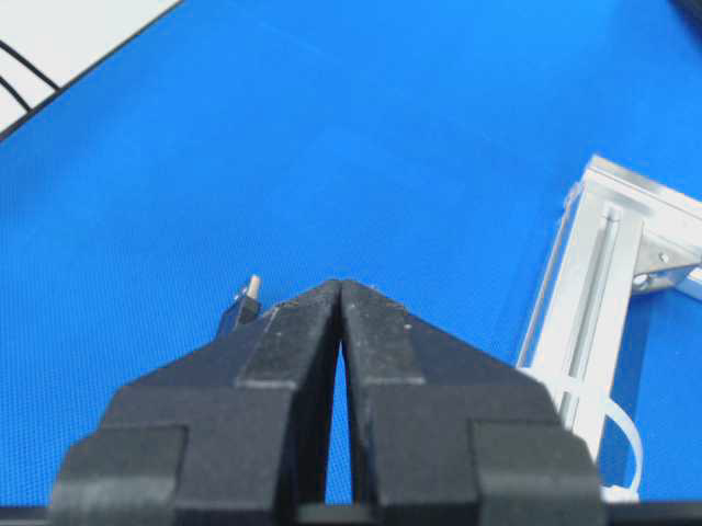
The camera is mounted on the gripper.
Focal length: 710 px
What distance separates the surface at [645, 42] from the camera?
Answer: About 46.9 cm
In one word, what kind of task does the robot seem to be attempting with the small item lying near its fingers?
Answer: Grasping
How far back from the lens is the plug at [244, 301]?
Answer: About 25.7 cm
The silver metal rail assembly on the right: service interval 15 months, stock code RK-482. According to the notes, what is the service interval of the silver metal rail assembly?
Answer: 15 months
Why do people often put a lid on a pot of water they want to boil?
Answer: A lid traps heat and steam, so the water boils faster.
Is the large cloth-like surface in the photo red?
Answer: No, the surface is blue.
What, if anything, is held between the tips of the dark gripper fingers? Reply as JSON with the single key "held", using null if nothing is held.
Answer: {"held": null}
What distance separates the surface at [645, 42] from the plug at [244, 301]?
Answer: About 35.5 cm
